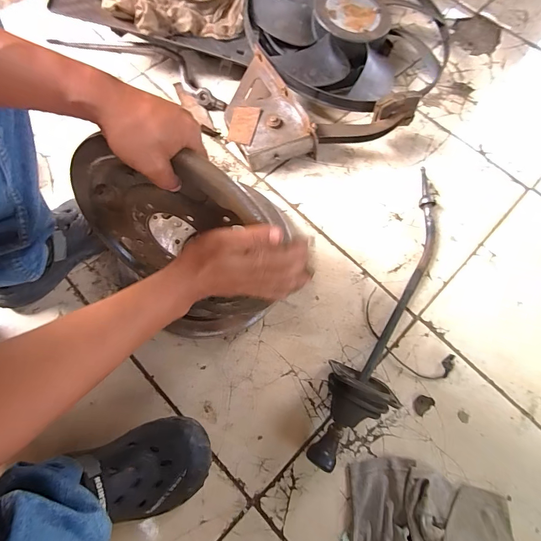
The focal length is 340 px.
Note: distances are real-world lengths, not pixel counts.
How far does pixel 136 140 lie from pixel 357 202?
1.614ft

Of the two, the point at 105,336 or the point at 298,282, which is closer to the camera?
the point at 105,336

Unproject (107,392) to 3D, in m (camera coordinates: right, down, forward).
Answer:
(-0.262, 0.196, 0.545)

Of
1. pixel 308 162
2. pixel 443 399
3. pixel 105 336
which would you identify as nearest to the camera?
pixel 105 336

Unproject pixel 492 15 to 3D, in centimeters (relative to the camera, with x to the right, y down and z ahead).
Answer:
(57.2, -65.7, 87.9)

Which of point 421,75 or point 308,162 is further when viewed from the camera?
point 421,75

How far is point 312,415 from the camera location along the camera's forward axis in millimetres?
549

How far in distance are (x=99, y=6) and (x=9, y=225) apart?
523 millimetres

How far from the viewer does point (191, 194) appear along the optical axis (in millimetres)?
384

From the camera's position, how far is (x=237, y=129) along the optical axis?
670 millimetres

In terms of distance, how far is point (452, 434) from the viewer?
536 millimetres

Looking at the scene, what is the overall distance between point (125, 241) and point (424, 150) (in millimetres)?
634

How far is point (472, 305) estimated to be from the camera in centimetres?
61.2

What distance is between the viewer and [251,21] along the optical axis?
741 millimetres

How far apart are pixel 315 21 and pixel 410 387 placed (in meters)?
0.756

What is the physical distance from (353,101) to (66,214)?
1.884 ft

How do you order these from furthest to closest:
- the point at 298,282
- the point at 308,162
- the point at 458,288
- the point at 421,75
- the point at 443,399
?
the point at 421,75 → the point at 308,162 → the point at 458,288 → the point at 443,399 → the point at 298,282

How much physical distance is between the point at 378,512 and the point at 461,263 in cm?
44.1

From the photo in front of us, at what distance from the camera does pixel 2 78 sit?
0.260 metres

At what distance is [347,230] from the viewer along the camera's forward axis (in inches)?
26.32

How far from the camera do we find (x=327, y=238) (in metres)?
0.663

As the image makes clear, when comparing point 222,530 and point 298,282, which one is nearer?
point 298,282

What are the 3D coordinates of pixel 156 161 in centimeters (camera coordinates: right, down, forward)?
(-10.5, -10.1, 31.4)
